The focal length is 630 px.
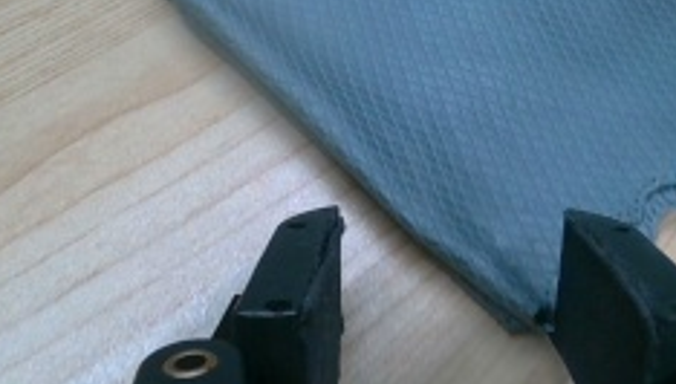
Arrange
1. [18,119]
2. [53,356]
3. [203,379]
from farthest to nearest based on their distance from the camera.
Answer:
[18,119]
[53,356]
[203,379]

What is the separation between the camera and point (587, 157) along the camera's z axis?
0.12m

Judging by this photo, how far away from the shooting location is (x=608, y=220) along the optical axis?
0.09 meters

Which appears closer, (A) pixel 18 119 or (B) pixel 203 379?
(B) pixel 203 379

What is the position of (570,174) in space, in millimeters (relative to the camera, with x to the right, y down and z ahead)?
(47, -4, 123)

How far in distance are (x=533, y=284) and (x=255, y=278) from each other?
5.4 centimetres

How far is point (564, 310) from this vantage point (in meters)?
0.09

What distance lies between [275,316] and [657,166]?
9.3cm

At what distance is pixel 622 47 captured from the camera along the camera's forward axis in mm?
142

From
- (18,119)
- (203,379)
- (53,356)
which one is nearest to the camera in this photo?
(203,379)

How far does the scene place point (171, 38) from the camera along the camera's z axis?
0.14 m

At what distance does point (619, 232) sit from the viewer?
8.3 centimetres

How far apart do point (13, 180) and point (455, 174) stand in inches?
3.34

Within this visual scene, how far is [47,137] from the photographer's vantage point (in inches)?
5.09

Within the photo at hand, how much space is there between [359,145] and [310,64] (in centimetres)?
2.3

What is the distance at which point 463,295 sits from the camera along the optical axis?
0.365ft

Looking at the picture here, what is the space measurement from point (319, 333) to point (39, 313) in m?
0.06

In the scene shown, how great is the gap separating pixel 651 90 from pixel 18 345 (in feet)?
0.44

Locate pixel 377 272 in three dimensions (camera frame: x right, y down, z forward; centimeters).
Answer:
(0.7, 1.5, 11.4)

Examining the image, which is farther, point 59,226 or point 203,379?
point 59,226

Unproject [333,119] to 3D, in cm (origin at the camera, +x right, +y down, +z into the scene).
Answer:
(-0.1, -1.4, 12.7)

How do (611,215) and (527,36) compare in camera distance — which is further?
(527,36)

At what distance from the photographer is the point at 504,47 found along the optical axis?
0.14m
